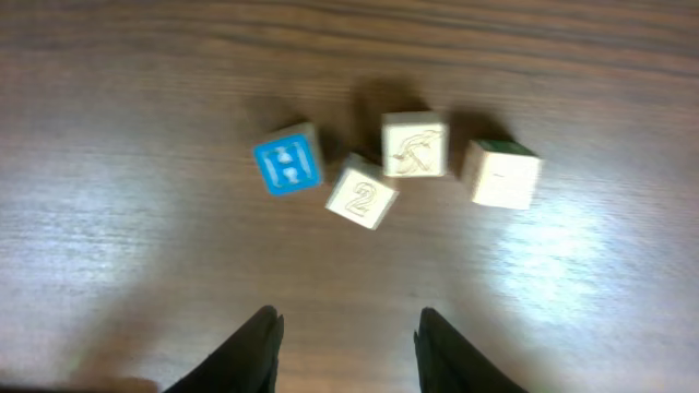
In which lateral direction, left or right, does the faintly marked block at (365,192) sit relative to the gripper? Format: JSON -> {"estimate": "right"}
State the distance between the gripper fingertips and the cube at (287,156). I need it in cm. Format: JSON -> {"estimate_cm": 11.5}
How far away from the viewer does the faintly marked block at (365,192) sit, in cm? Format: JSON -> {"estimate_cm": 21.0}
